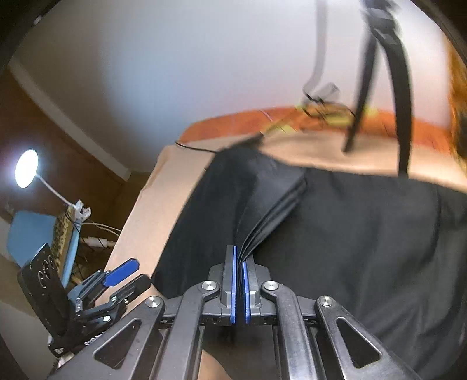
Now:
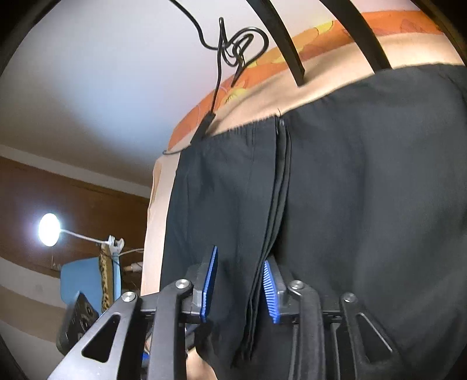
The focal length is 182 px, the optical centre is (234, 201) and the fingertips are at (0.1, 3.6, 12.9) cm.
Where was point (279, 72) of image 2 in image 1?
[331, 132]
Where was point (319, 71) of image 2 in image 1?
[361, 149]
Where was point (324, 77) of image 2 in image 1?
[364, 155]
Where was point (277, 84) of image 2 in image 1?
[328, 142]
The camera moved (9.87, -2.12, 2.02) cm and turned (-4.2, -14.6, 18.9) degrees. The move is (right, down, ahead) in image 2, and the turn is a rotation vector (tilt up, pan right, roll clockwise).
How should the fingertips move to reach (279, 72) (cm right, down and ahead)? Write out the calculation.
Match in image 1: (331, 132)
Lens distortion: too large to triangulate
Depth by eye: about 16.1 cm
Right of the camera: about 5.1 cm
Down from the camera: about -14.5 cm
From the fingertips = (right, down, depth) - fingertips = (5.1, -14.5, 16.1) - (0.1, 3.6, 12.9) = (5.0, -18.1, 3.2) cm
Would closing now pinch that exact spot? no
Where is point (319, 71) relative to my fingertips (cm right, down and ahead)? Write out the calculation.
Match in image 1: (361, 149)
Lens distortion: too large to triangulate
Depth by eye: about 11.5 cm
Right of the camera: about 7.5 cm
Down from the camera: about -11.4 cm
From the fingertips = (right, down, depth) - fingertips = (7.5, -11.4, 11.5) - (0.1, 3.6, 12.9) = (7.4, -15.0, -1.4) cm
Would closing now pinch that exact spot? no
